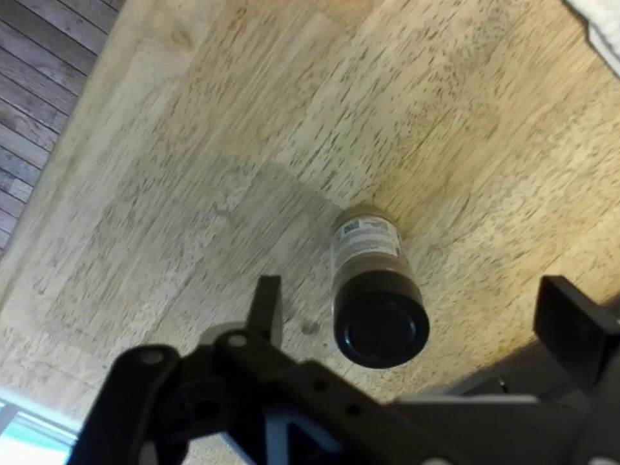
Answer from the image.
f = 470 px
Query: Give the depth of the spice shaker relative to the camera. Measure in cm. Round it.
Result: 21 centimetres
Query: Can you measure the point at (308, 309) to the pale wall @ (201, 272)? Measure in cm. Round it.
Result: Can't see any pale wall
